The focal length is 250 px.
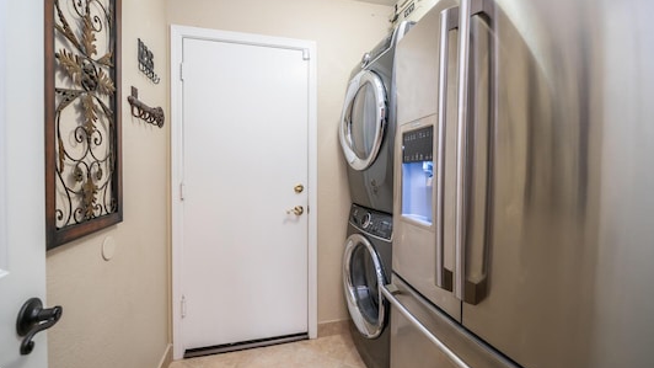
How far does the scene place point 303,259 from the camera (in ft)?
6.23

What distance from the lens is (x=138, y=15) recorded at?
3.80 feet

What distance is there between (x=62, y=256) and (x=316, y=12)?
1.97 m

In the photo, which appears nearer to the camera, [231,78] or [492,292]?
[492,292]

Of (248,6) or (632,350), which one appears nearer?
(632,350)

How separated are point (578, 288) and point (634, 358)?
4.3 inches

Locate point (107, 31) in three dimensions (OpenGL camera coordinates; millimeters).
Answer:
(-825, 575, -897)

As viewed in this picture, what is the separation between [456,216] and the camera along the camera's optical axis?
2.27 feet

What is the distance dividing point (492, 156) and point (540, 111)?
0.14 metres

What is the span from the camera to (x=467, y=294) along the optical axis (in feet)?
2.31

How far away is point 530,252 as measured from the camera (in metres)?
0.58

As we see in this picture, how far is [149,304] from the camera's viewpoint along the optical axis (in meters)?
1.36

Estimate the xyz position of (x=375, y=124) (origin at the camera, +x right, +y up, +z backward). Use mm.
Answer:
(259, 327, -1365)

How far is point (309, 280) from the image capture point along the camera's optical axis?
6.26ft

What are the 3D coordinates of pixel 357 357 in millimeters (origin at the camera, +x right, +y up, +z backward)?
(194, -1141, -1759)

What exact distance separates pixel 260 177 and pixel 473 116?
142 cm

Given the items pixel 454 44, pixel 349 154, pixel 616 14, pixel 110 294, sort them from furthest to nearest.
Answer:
1. pixel 349 154
2. pixel 110 294
3. pixel 454 44
4. pixel 616 14

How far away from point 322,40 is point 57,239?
1833mm

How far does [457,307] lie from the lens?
0.79 meters

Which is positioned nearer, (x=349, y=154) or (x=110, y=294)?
(x=110, y=294)

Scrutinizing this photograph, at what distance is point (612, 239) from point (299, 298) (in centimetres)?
177

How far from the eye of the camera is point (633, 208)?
43 cm

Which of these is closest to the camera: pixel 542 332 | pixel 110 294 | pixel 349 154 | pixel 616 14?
pixel 616 14
